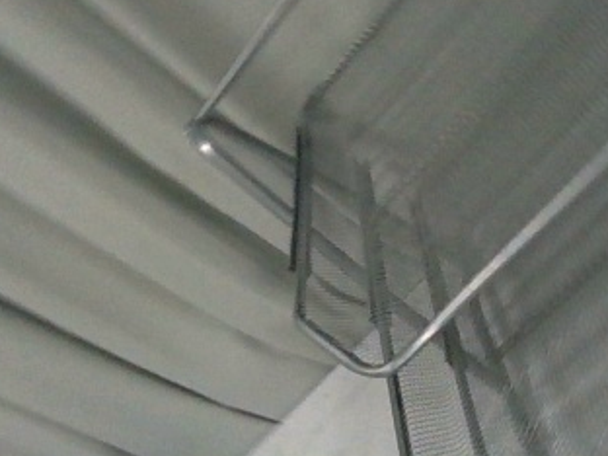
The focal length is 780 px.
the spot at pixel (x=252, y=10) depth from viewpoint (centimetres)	58
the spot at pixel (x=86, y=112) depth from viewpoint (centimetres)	58
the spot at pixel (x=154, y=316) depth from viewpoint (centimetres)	70
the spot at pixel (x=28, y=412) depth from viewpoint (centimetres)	74
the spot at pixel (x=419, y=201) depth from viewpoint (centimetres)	65
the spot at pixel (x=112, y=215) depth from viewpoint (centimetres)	62
